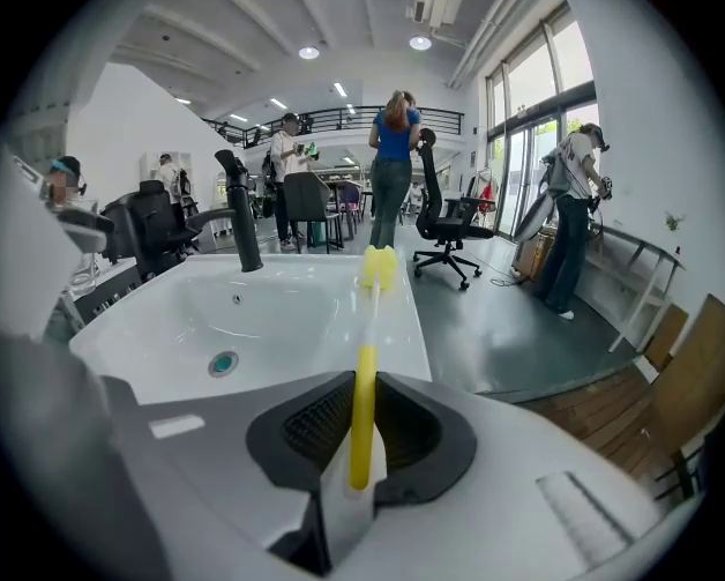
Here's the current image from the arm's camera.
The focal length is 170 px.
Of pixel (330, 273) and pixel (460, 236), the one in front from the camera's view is pixel (330, 273).
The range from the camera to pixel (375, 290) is 21.8 centimetres.
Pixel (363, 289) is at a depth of 25.0 centimetres.
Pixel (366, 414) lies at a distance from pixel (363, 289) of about 17.3 centimetres.
